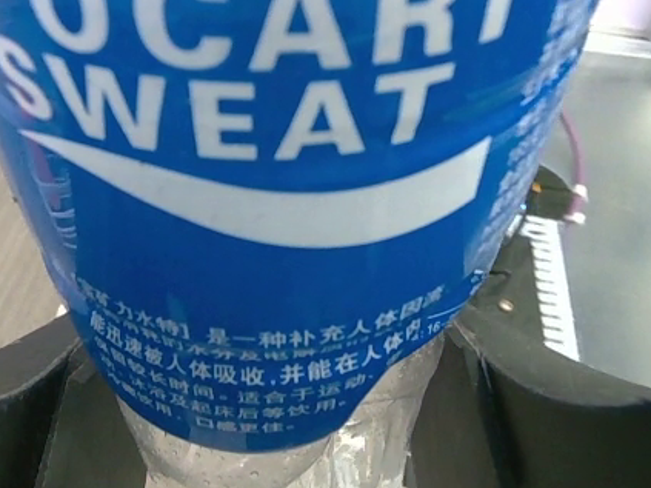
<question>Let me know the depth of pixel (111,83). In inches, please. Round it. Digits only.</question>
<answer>2</answer>
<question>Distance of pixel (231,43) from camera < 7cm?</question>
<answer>yes</answer>
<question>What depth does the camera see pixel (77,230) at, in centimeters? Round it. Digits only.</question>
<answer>6</answer>
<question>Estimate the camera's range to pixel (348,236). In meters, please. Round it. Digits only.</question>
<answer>0.06</answer>
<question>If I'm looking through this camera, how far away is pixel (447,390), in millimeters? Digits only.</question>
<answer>98</answer>
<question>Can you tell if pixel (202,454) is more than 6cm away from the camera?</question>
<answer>yes</answer>
